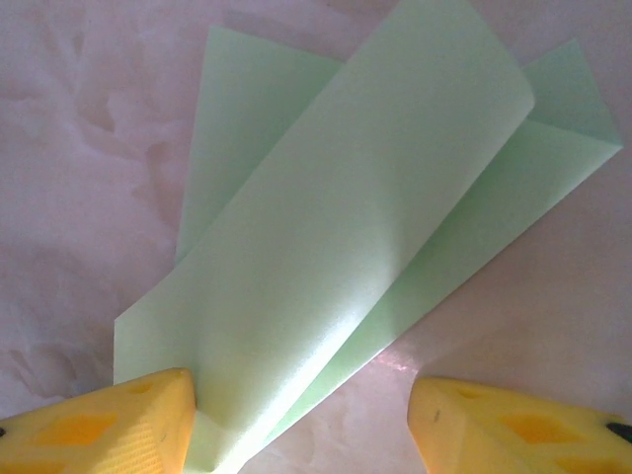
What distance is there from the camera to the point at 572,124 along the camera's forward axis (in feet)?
0.210

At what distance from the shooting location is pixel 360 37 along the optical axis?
7.3 centimetres

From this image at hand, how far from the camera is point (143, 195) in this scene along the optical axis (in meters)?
0.106

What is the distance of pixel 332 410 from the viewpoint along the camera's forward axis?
0.101 meters

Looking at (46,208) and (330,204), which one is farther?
(46,208)

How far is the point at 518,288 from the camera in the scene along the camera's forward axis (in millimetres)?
75

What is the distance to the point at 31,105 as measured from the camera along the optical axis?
113 millimetres

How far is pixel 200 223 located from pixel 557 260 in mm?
80

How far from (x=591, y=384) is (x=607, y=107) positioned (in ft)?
0.169

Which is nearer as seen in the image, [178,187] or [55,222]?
[178,187]

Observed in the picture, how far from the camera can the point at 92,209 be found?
116 millimetres

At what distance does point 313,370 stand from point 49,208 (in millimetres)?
101

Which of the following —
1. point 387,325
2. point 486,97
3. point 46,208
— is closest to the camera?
point 486,97

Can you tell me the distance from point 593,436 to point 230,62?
98 millimetres

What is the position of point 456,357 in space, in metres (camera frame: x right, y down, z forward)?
(0.030, 0.025, 0.084)

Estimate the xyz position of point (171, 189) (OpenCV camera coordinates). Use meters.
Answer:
(-0.038, -0.014, 0.102)

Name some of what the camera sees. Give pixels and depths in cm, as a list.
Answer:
- paper plane (346, 238): 7.7 cm

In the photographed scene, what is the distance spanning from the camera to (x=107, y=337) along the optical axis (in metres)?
0.131
